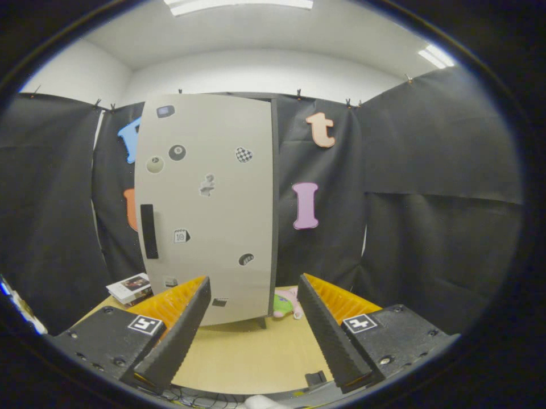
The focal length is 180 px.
1. Estimate depth: point (x=374, y=182). Measure in cm.
103.9
2. How far off is point (x=105, y=225) from point (x=370, y=194) (cm)?
174.3
3. Could you estimate how far point (x=322, y=245) is from the camera (cm)?
114.7
4. Please report the distance between the lens and point (x=303, y=180). Measure in cm.
109.6
5. Next, the distance between point (x=374, y=182) and point (x=303, y=180). Measure in cm.
47.1
6. Can you tell how far point (x=105, y=225) is from the camera (cm)?
79.3
7. Can you estimate how far point (x=289, y=277) is from point (x=385, y=298) (cm)?
70.0
8. Checking: how far is point (x=289, y=277) from my camera right now (cm)?
113.9
